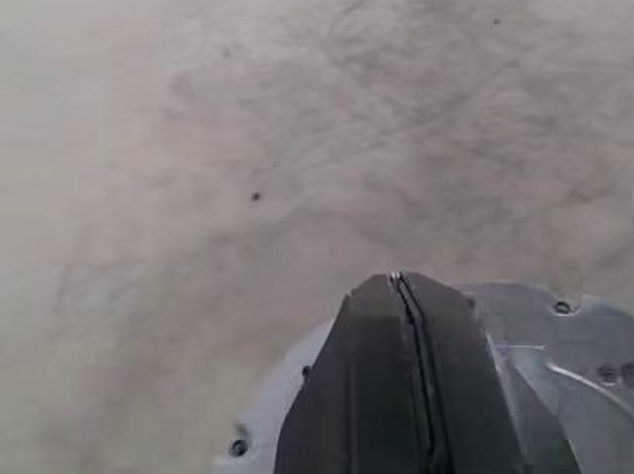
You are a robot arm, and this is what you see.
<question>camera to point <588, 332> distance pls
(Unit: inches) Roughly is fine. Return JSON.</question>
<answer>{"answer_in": 5}</answer>
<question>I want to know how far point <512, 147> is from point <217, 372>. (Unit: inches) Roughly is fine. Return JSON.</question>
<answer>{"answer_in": 4}</answer>
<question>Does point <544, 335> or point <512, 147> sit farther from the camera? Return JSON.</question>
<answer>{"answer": "point <512, 147>"}</answer>
